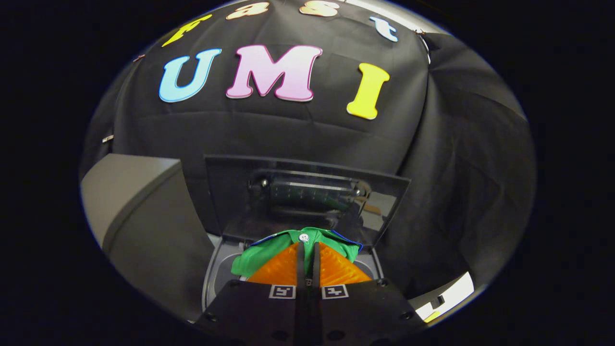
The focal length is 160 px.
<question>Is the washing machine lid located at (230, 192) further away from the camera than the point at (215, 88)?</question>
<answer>no</answer>
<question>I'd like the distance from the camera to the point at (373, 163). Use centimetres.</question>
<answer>82.8</answer>
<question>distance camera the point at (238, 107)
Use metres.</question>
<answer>0.556</answer>
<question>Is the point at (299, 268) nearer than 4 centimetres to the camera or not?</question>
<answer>no</answer>
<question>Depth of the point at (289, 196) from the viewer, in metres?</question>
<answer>0.275</answer>
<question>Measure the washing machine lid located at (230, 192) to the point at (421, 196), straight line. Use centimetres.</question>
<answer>92.2</answer>
